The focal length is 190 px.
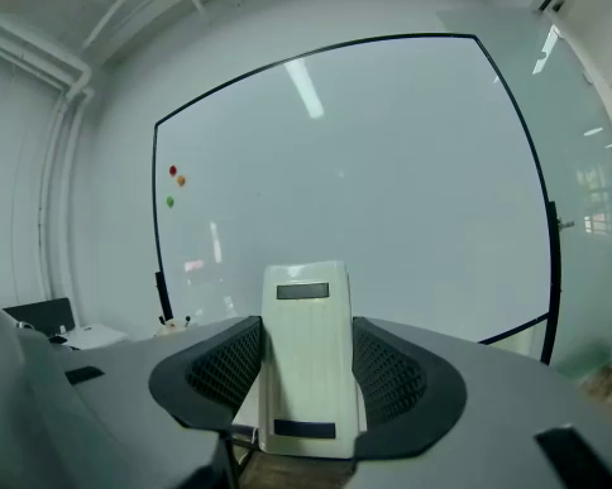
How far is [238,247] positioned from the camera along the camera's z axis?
49.0 centimetres

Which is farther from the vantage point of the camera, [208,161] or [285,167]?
[208,161]

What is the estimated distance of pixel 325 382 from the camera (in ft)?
0.34

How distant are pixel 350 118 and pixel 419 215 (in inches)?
11.21

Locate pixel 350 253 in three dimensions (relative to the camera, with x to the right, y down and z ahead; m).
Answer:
(0.100, 0.021, 0.422)

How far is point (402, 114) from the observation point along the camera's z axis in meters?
0.37

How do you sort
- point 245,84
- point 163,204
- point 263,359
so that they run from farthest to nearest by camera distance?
1. point 163,204
2. point 245,84
3. point 263,359

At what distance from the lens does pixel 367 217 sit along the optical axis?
0.41 metres

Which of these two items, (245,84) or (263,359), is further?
(245,84)

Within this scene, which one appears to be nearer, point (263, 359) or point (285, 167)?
point (263, 359)

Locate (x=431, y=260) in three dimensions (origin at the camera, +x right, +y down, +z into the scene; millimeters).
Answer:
(278, 41, 378)

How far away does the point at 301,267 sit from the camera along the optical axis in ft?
0.39

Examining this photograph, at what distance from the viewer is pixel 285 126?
43.9cm

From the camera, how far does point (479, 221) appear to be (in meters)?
0.34

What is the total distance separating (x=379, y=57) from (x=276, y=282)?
626 mm

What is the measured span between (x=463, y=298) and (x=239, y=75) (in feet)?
3.10

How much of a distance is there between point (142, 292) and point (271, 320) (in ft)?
2.66

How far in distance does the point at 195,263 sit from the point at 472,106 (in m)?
0.89

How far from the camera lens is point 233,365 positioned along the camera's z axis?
8.6 cm

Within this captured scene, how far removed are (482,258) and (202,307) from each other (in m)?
0.76

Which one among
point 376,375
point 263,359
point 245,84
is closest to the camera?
point 376,375

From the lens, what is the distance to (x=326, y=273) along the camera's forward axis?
0.12 meters

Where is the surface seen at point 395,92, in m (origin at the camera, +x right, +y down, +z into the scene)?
(0.225, -0.378, 0.365)
